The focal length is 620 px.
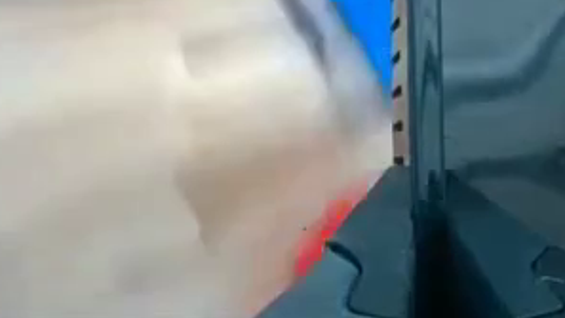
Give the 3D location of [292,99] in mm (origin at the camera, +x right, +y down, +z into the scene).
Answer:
(8, -43, 444)

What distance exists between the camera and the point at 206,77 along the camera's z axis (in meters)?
0.409

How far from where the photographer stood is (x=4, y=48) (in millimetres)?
339

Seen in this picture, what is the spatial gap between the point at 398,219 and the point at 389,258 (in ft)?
0.037

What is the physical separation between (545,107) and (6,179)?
24.7 cm

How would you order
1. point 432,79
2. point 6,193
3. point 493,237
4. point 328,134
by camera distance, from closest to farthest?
1. point 493,237
2. point 432,79
3. point 6,193
4. point 328,134

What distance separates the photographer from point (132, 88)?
0.373 m

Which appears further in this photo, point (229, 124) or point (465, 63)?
point (229, 124)

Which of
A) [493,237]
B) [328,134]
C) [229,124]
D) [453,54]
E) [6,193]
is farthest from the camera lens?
[328,134]

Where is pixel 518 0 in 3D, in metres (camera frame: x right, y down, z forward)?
(0.075, -0.050, 0.185)

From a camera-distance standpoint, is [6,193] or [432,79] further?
[6,193]

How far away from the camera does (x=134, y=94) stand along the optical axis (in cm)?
37.2

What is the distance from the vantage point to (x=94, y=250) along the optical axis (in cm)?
32.0

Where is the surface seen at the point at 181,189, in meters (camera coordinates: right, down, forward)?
(-0.055, 0.016, 0.363)

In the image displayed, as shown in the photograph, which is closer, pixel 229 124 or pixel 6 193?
pixel 6 193

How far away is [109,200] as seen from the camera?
336 mm

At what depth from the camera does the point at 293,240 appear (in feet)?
1.279

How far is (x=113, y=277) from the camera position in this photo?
12.61 inches

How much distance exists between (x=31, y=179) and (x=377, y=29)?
1.056 feet

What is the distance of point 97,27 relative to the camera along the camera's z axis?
0.377m

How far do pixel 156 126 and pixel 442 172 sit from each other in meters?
0.292

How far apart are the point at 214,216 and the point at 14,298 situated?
11.0 cm

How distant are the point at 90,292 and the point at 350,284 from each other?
0.878ft
